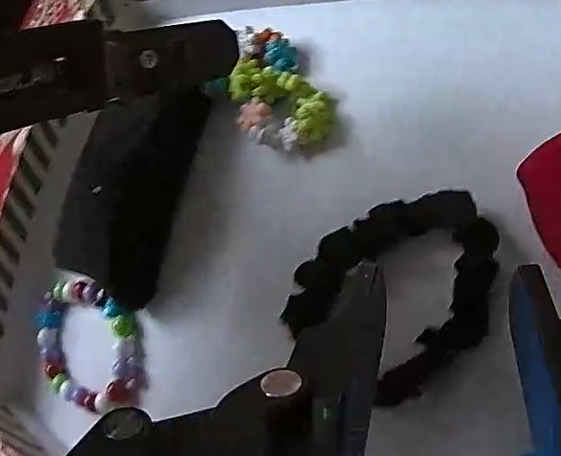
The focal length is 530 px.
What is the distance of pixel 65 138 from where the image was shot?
268mm

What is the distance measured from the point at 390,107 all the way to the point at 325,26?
5.4cm

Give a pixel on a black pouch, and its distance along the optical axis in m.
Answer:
(132, 174), 0.210 m

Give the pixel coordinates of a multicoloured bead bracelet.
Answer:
(88, 347)

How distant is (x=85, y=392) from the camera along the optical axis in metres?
0.223

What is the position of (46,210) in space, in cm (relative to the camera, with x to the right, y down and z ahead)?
(-12.7, -0.5, 26.7)

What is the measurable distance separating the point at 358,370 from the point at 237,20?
19.9 centimetres

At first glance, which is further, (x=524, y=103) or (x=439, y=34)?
(x=439, y=34)

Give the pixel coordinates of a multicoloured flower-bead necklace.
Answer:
[283,102]

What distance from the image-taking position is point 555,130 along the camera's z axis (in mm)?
142

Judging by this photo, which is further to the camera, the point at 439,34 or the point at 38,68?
the point at 439,34

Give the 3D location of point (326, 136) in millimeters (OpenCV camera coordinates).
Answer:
(16, -33, 190)

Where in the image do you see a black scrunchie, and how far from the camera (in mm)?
(398, 226), 156 mm

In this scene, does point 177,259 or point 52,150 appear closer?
point 177,259

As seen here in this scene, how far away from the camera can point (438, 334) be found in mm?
140

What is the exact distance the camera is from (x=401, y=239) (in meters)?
0.159

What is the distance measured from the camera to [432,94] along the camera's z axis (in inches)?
6.70

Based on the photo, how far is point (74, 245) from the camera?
22.1cm

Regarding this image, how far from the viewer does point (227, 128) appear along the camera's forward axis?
222mm

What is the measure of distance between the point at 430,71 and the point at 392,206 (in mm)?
54

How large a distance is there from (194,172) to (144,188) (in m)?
0.024
